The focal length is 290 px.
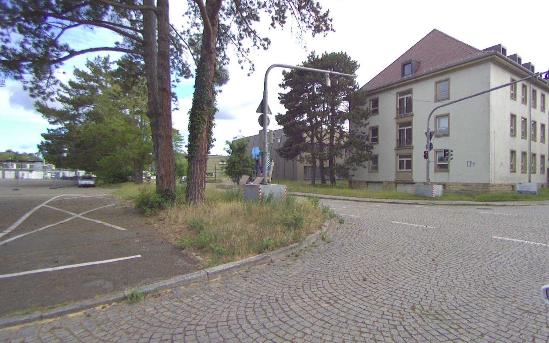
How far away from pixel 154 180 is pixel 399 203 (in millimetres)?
12479

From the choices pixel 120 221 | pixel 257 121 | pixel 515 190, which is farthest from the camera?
pixel 515 190

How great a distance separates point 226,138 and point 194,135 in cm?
3032

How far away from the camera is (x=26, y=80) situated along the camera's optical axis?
11.3 m

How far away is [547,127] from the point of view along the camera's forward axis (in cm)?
3516

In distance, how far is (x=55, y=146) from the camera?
39.0 m

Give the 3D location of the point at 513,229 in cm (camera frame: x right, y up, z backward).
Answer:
(691, -160, -813)

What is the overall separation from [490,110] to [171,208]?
95.4 feet

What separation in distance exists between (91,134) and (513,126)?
48.0 metres

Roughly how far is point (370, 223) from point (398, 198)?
38.7ft

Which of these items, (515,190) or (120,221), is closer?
(120,221)

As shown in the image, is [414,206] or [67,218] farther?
[414,206]

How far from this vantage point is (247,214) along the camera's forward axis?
29.2 ft

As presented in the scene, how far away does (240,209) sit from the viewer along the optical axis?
9870 millimetres

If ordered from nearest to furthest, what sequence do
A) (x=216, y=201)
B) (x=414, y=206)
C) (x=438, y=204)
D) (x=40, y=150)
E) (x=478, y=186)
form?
1. (x=216, y=201)
2. (x=414, y=206)
3. (x=438, y=204)
4. (x=478, y=186)
5. (x=40, y=150)

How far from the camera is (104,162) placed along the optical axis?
35046mm

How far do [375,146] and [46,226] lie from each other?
111 feet

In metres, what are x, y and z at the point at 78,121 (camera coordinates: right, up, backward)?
(-23.81, 5.79, -35.02)

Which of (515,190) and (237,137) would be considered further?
(237,137)

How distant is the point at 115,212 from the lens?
9782 mm

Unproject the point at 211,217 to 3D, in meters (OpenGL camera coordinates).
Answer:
(-1.79, -1.28, -8.17)

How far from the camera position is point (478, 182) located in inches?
1021

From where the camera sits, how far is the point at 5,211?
924 centimetres
